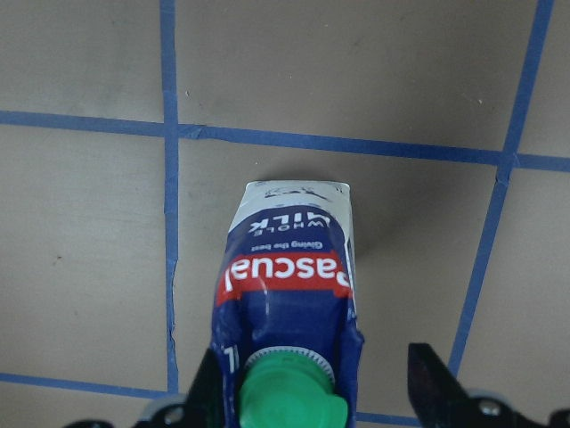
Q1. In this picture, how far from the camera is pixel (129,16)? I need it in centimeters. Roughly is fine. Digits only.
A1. 27

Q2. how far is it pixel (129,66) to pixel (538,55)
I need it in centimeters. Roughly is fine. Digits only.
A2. 27

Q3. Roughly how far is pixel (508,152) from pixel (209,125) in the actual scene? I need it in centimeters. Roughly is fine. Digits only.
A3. 21

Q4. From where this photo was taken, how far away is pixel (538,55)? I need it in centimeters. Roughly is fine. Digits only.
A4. 26

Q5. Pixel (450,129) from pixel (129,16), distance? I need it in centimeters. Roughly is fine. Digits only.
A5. 23

